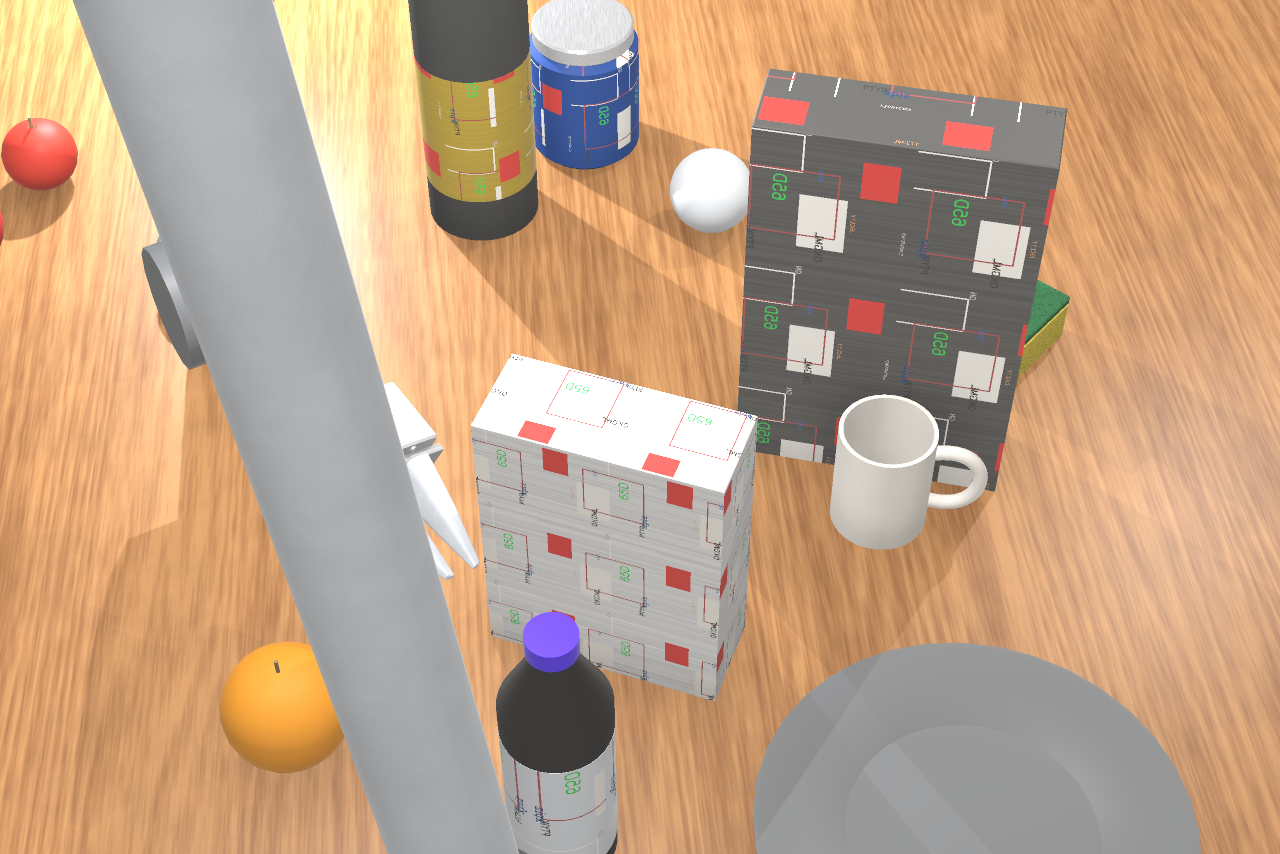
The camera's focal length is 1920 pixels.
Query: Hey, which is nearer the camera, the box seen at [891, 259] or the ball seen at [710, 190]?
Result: The box
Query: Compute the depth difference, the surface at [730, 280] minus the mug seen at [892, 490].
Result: 0.8 feet
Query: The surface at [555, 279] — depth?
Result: 4.9 feet
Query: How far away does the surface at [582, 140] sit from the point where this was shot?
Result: 5.1 feet
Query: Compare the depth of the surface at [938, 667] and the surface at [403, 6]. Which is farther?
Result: The surface at [403, 6]
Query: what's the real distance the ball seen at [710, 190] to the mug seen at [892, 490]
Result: 1.1 feet
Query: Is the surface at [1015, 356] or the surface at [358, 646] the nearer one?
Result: The surface at [358, 646]
